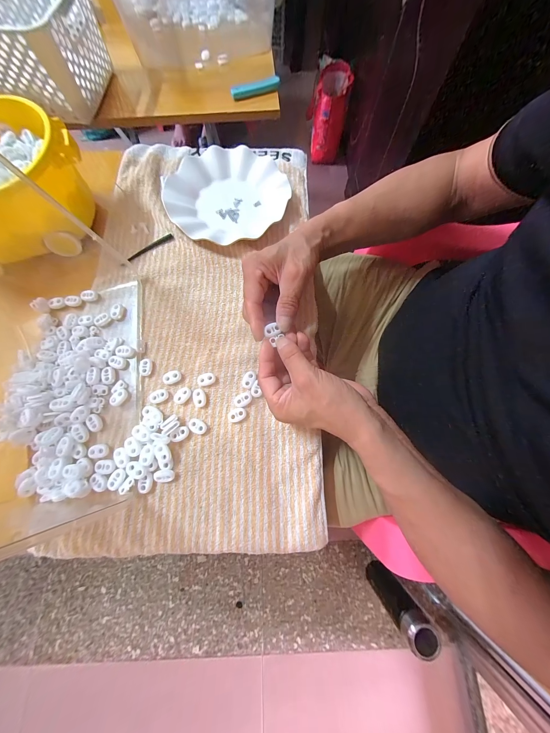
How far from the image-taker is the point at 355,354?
39.6cm

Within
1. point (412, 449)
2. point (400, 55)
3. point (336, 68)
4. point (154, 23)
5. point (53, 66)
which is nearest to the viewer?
point (412, 449)

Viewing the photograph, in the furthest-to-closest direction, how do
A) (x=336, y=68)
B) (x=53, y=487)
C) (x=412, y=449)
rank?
(x=336, y=68) > (x=53, y=487) > (x=412, y=449)

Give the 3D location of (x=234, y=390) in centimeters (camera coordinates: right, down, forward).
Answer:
(-5.2, 3.0, 29.7)

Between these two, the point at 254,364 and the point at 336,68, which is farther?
the point at 336,68

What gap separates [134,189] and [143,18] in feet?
1.581

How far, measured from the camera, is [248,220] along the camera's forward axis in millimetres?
367

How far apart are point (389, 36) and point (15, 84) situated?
3.653ft

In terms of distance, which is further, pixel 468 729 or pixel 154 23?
pixel 468 729

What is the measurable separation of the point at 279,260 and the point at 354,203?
0.131 m

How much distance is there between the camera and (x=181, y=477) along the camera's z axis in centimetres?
27.0

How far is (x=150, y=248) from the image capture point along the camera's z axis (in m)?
0.351

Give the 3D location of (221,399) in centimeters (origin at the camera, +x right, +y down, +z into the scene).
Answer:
(-6.7, 4.1, 29.5)

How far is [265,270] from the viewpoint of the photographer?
0.822ft

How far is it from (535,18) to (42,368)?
3.238 ft

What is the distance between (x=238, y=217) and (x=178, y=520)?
0.419 meters

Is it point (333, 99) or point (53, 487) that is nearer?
point (53, 487)

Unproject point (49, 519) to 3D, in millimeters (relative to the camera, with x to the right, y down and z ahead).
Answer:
(-234, 159, 244)

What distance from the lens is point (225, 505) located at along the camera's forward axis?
26.2 cm

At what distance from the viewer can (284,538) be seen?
254 mm

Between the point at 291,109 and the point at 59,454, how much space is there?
1.785 meters

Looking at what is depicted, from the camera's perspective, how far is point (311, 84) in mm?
1230

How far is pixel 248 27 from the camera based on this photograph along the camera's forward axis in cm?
52.8
